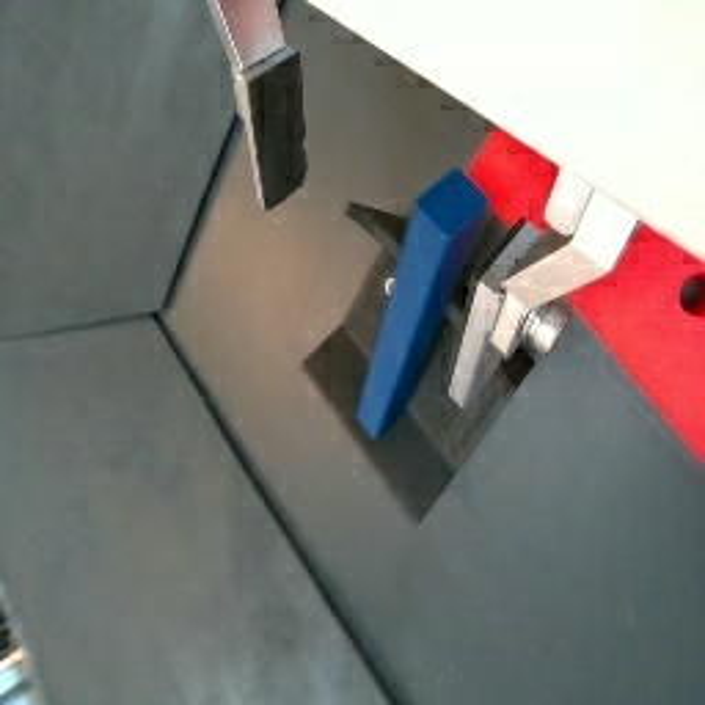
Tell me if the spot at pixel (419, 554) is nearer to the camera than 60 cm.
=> Yes.
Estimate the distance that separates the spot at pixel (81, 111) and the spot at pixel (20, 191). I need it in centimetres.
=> 8.5 cm
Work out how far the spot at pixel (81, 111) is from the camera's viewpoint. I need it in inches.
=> Its depth is about 14.2 in.
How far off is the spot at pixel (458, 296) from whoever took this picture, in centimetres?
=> About 25.6 cm.
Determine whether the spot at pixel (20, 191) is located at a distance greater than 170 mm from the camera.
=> Yes.
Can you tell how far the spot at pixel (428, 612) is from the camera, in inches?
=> 12.9 in, roughly.
